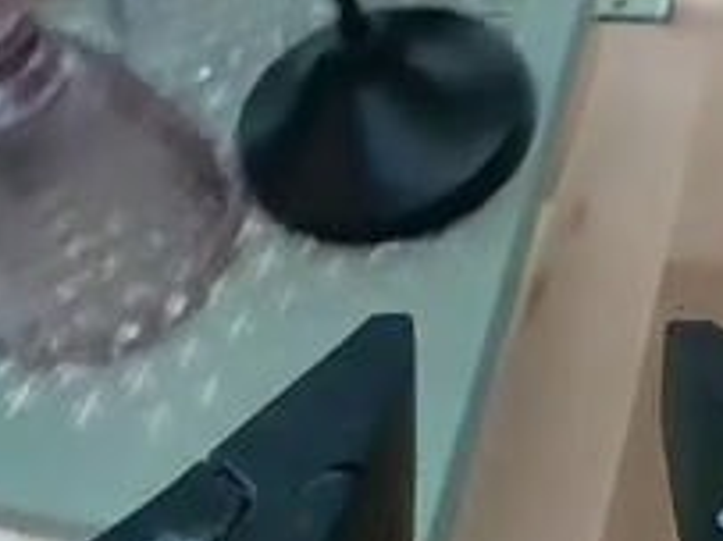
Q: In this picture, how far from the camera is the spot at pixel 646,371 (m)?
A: That's 0.373 m.
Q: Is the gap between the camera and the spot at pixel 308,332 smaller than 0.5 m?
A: Yes.
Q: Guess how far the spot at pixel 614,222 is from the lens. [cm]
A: Maybe 41.3 cm.
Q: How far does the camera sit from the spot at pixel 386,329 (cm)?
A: Maybe 10.4 cm.
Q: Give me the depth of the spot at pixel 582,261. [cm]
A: 40.5 cm, roughly.
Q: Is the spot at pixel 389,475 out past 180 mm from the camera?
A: No.
